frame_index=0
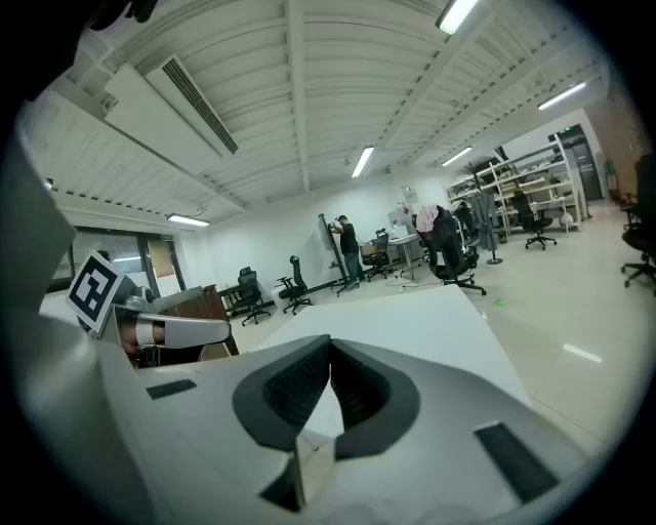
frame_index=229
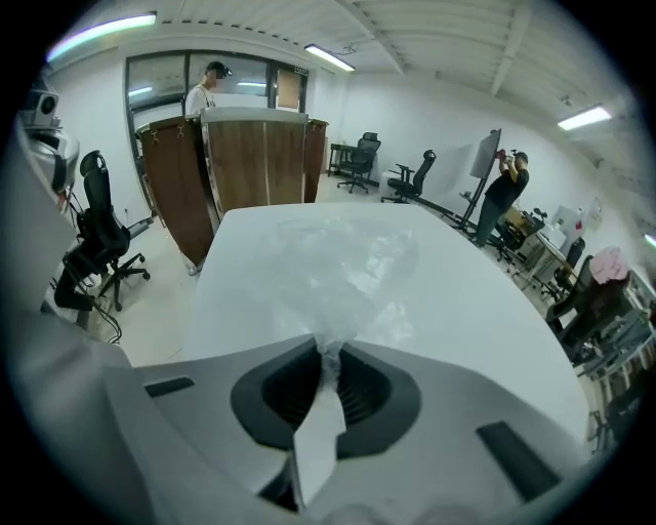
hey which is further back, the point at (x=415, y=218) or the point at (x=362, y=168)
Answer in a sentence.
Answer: When the point at (x=415, y=218) and the point at (x=362, y=168) are compared by camera distance, the farther is the point at (x=362, y=168).
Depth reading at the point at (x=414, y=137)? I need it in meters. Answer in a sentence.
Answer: Measured from the camera, the point at (x=414, y=137) is 2.44 m away.
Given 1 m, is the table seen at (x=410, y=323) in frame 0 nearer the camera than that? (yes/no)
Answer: Yes.
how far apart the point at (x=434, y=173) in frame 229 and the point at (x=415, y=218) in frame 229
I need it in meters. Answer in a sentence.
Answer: The Euclidean distance from the point at (x=434, y=173) in frame 229 to the point at (x=415, y=218) in frame 229 measures 3.34 m.
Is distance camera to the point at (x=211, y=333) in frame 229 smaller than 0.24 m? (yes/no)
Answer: Yes.
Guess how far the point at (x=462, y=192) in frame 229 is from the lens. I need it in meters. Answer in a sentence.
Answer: The distance between the camera and the point at (x=462, y=192) in frame 229 comes out to 2.37 m.
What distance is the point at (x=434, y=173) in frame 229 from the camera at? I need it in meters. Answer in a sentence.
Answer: From where the picture was taken, the point at (x=434, y=173) in frame 229 is about 2.58 m away.
